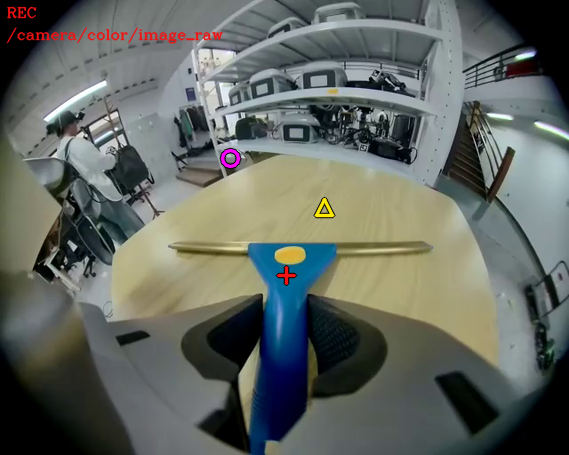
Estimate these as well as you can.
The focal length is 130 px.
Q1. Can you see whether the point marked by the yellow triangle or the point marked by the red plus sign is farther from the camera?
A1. The point marked by the yellow triangle.

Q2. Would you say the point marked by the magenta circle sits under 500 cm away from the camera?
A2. Yes.

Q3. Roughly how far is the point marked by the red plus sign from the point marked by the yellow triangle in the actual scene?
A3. 14 cm.

